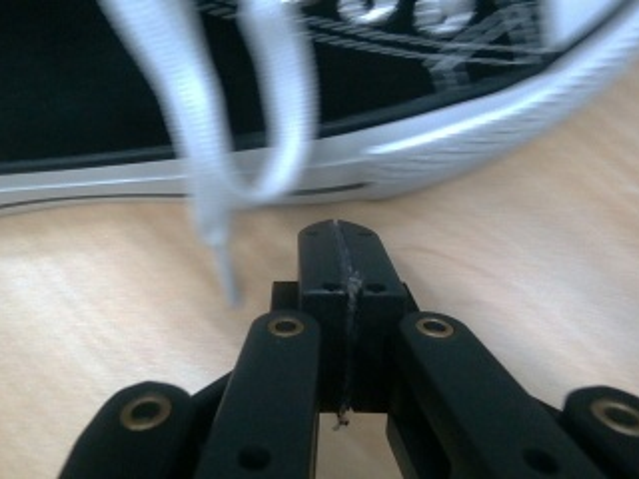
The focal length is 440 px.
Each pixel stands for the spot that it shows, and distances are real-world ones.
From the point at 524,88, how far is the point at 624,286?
0.063m

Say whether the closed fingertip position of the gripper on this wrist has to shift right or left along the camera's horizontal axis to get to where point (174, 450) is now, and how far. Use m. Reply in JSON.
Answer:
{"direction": "left", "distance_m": 0.019}

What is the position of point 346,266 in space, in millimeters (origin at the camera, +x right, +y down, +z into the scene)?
(5, 5, 87)

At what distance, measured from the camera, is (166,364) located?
11.5cm

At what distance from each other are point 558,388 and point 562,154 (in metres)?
0.069

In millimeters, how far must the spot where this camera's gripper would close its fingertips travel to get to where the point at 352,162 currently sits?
29

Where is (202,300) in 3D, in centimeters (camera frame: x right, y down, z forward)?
(-3.3, 1.7, 11.9)

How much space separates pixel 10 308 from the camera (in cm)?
11.5

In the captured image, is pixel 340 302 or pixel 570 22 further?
pixel 570 22

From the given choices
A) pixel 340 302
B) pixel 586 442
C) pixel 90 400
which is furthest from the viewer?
pixel 90 400

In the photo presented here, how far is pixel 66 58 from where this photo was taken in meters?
0.125

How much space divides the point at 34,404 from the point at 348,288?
0.303ft

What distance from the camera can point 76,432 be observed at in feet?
0.357

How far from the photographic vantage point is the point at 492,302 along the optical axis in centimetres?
12.4

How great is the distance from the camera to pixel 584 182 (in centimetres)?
13.5

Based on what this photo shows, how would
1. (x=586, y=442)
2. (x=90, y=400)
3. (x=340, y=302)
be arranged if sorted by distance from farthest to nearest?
(x=90, y=400), (x=340, y=302), (x=586, y=442)

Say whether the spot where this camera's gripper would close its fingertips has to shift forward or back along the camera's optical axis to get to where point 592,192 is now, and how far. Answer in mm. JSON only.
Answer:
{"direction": "forward", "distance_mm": 22}

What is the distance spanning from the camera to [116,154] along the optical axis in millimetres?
125

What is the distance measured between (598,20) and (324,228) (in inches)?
3.73

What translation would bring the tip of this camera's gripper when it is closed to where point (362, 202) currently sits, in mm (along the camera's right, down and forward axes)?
(11, -17, 12)

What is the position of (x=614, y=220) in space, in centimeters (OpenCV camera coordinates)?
(8.7, -0.6, 13.3)

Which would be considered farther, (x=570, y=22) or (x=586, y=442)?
(x=570, y=22)

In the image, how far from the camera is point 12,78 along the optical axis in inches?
4.95

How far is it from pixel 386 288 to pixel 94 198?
0.094 m

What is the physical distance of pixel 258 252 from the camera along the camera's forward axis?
12.4 centimetres

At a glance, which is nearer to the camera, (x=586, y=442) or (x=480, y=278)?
(x=586, y=442)

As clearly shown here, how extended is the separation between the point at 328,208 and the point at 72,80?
87 mm
